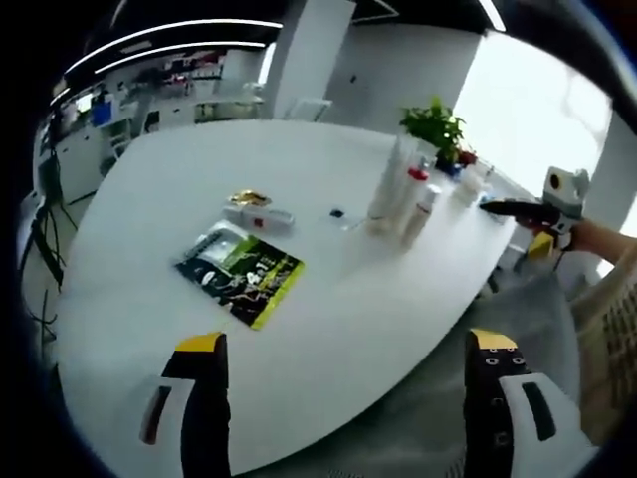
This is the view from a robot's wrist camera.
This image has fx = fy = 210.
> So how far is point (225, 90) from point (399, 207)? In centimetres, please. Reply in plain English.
Between point (225, 90) and point (399, 207), the distance is 310.9 centimetres.
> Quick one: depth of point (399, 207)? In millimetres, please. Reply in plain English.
The depth of point (399, 207) is 391 millimetres.
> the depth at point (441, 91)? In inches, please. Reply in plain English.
The range from the camera to point (441, 91) is 72.6 inches.
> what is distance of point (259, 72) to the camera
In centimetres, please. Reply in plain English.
The camera sees point (259, 72) at a depth of 342.0 centimetres.
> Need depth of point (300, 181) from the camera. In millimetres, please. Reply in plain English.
Looking through the camera, point (300, 181) is about 476 millimetres away.
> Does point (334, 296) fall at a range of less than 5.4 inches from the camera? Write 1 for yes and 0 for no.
0
